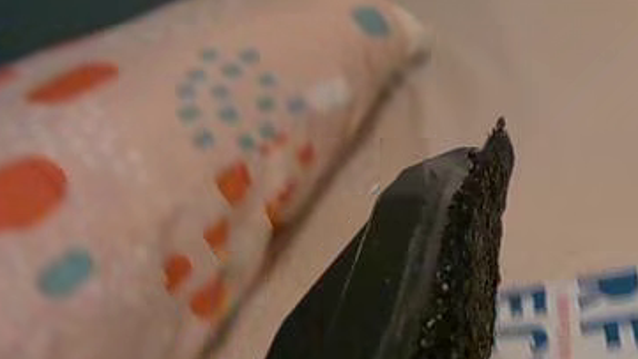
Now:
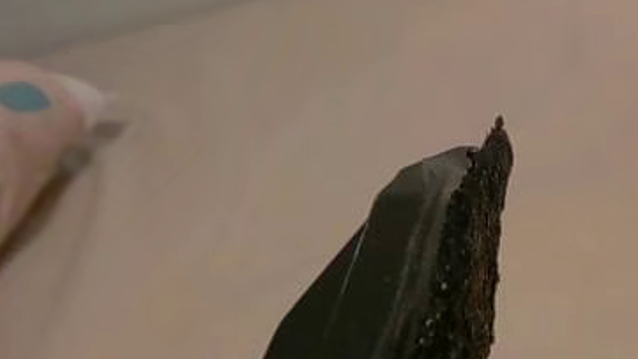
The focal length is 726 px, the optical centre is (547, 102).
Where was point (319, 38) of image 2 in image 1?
[609, 5]
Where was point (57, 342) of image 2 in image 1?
hidden
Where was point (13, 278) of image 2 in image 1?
[355, 180]
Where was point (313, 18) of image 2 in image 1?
out of view
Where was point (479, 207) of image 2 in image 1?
on the gripper
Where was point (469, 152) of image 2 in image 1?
on the gripper
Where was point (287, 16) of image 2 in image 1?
out of view
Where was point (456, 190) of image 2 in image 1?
on the gripper
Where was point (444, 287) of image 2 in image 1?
on the gripper
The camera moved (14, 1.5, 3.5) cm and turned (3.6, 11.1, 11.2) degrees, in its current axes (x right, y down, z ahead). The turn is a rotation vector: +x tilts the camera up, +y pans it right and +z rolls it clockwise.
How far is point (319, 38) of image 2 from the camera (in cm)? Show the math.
Match in image 1: (609, 5)
Lens distortion: small
Corrected for the turn = (609, 5) rotated by (-3.6, -11.1, -11.2) degrees = (453, 54)
Parallax in x = 453 - 319 = 134 px
Pixels from centre = 453 - 547 = -94 px
Depth = (focal length × move right - pixels from centre × move ahead) / parallax = (726 × 14 - (-94) × 3.5) / 134 = (10164 - (-329)) / 134 = 10493 / 134 = 78.3 cm
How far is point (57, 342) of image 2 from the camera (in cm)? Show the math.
Match in image 1: hidden, so can't triangulate
Depth ≈ 47.2 cm
